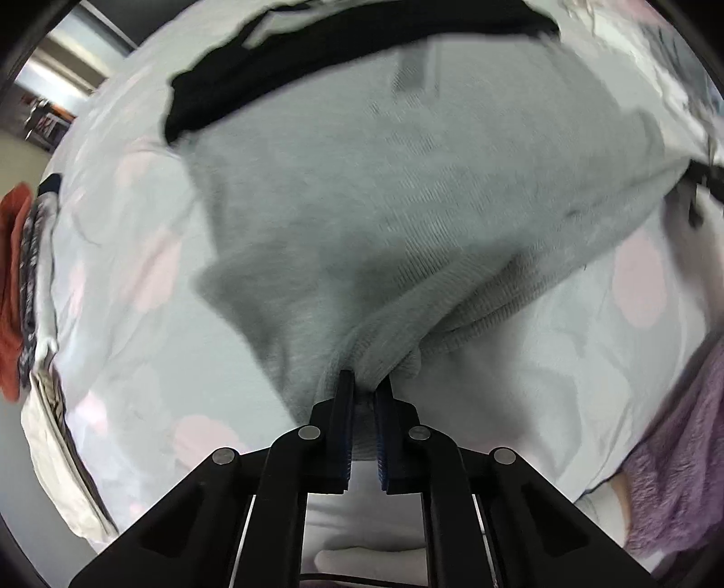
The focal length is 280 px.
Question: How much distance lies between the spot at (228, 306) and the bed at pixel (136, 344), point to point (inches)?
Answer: 4

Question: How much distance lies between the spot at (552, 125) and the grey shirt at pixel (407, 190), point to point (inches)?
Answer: 5

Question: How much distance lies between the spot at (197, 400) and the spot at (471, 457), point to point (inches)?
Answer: 6

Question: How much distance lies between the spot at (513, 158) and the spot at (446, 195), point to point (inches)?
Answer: 2

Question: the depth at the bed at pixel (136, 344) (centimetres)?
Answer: 17

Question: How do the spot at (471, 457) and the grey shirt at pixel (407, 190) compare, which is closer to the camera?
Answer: spot at (471, 457)

